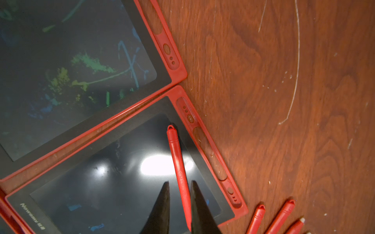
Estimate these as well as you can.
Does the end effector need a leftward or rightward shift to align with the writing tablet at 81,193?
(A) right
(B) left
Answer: (B)
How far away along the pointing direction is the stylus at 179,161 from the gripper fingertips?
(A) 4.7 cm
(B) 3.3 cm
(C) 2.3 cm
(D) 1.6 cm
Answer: (B)
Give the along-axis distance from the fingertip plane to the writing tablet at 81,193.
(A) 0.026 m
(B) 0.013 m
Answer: (A)
